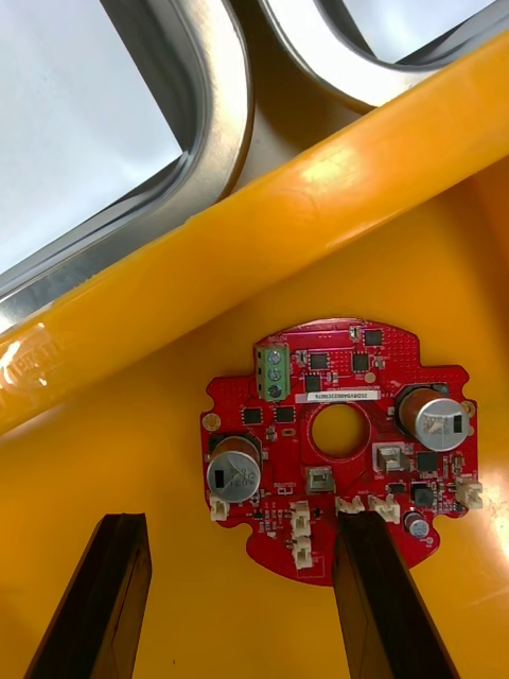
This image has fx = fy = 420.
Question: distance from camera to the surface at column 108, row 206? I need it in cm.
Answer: 13.0 centimetres.

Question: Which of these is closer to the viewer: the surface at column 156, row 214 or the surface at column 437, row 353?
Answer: The surface at column 156, row 214.

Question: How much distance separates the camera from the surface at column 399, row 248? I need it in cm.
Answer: 13.2 centimetres.

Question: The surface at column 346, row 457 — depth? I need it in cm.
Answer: 13.9 centimetres.

